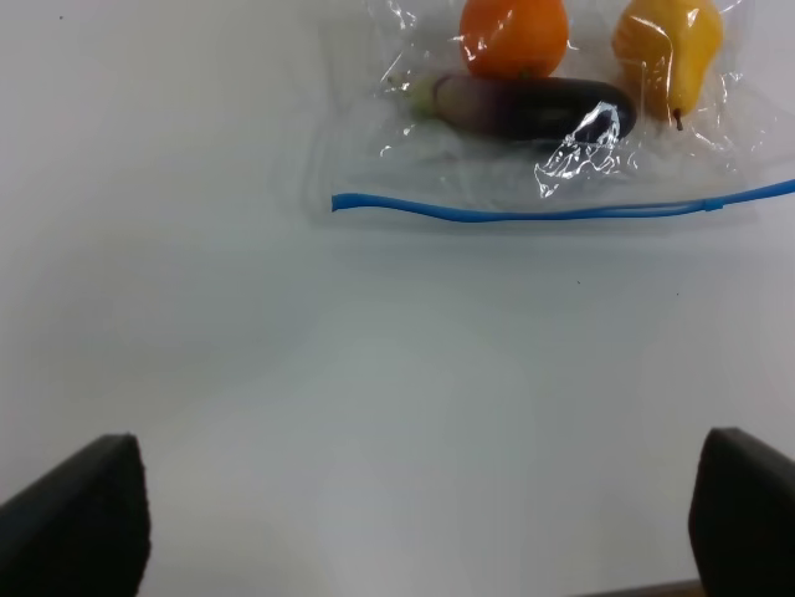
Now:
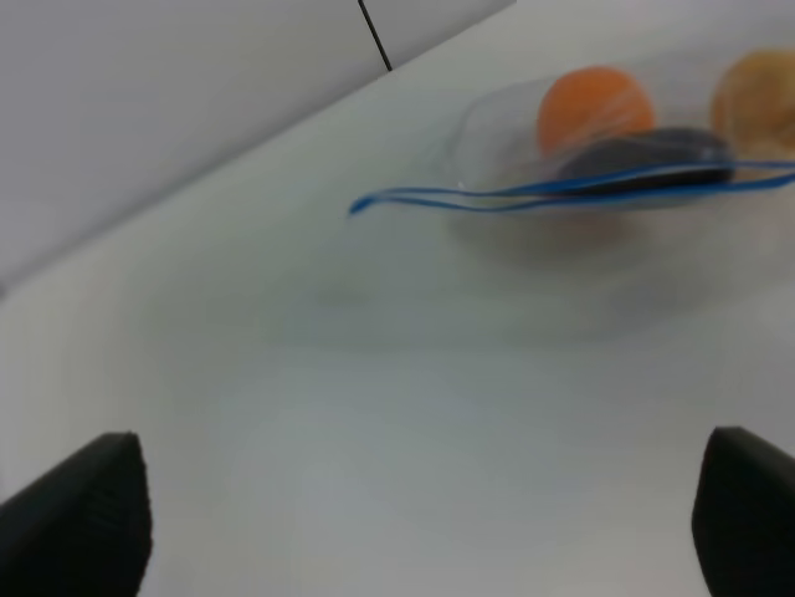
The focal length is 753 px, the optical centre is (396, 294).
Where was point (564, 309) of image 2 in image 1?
[442, 168]
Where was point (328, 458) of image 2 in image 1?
[175, 211]
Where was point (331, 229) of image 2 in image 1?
[258, 45]
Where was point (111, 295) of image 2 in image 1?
[17, 26]
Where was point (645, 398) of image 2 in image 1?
[482, 250]
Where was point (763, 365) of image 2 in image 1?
[588, 255]
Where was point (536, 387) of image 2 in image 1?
[392, 216]
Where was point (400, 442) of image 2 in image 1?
[250, 220]
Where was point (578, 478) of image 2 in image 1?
[399, 290]
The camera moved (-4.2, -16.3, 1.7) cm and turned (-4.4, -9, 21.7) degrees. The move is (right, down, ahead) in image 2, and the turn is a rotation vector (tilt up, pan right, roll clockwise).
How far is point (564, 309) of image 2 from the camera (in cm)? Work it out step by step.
In image 1: (442, 168)
Lens distortion: small
Corrected for the turn = (442, 168) rotated by (4.4, 9, -21.7) degrees = (499, 75)
Shift in y = 75 - 309 = -234 px
Pixels from centre = 75 - 294 = -219 px
Depth = (focal length * move down - pixels from centre * move ahead) / shift = (753 * (-16.3) - (-219) * 1.7) / (-234) = (-12273.9 - (-372.3)) / (-234) = -11901.6 / (-234) = 50.9 cm
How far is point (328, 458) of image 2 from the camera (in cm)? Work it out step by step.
In image 1: (175, 211)
Lens distortion: small
Corrected for the turn = (175, 211) rotated by (4.4, 9, -21.7) degrees = (270, 221)
Shift in y = 221 - 458 = -237 px
Pixels from centre = 221 - 294 = -73 px
Depth = (focal length * move down - pixels from centre * move ahead) / shift = (753 * (-16.3) - (-73) * 1.7) / (-237) = (-12273.9 - (-124.1)) / (-237) = -12149.8 / (-237) = 51.3 cm
